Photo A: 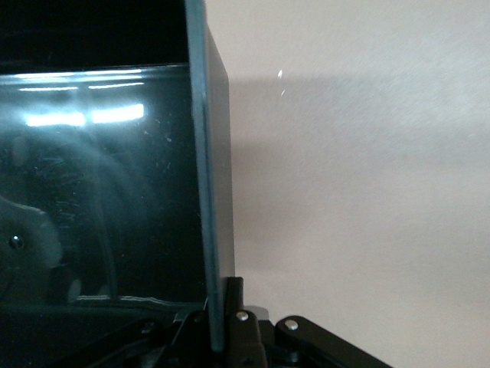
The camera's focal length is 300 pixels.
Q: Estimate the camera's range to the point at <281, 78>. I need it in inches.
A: 8.7 inches
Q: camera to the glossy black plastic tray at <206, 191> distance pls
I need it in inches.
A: 3.5 inches
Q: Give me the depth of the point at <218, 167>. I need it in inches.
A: 4.0 inches
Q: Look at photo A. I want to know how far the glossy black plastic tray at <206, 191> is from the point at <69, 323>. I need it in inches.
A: 7.4 inches
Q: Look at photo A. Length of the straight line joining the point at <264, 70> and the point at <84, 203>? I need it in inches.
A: 6.2 inches
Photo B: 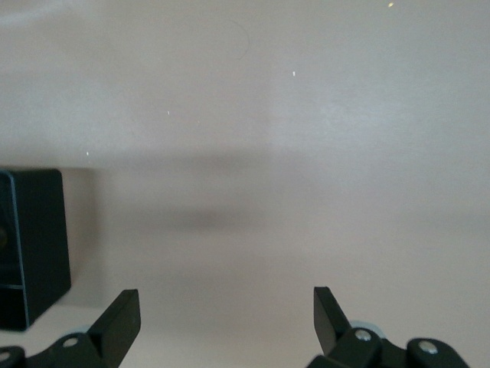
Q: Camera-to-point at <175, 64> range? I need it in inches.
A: 17.3 inches
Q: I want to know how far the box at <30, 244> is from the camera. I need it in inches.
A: 16.6 inches
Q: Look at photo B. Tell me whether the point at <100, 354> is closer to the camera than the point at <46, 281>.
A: yes
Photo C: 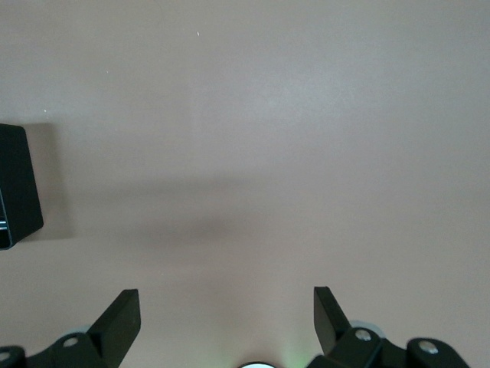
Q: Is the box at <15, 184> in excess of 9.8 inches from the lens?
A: yes
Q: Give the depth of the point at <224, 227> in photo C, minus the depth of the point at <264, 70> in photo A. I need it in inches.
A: 16.5 inches
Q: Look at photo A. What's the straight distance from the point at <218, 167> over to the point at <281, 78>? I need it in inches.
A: 5.7 inches
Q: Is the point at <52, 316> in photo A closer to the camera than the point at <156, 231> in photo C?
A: yes
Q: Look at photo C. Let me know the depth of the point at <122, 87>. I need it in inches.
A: 23.2 inches
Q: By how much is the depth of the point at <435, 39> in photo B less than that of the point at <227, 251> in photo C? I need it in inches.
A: 10.2 inches
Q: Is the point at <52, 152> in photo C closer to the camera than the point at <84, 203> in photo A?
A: no
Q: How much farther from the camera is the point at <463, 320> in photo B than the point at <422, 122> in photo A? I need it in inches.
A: 9.2 inches
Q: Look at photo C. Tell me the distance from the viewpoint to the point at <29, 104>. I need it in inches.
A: 23.7 inches
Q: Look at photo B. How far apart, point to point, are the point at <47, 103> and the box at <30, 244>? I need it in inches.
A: 8.8 inches
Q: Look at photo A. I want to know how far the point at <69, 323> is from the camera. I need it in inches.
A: 8.1 inches
